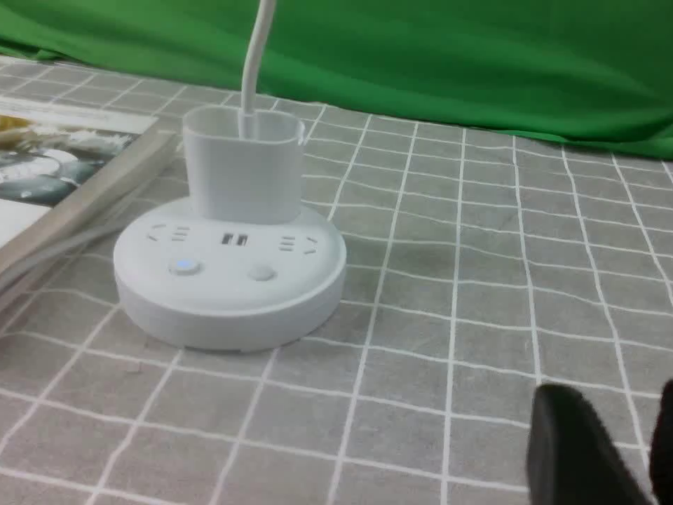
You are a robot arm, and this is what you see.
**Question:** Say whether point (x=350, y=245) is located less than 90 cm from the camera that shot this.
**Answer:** yes

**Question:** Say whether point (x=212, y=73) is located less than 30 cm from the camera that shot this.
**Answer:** no

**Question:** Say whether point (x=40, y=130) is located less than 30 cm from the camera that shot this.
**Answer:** no

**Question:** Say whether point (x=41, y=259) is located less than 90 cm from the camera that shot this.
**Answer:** yes

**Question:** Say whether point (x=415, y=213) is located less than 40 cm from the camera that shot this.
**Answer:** no

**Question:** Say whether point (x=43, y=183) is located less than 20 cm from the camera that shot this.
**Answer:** no

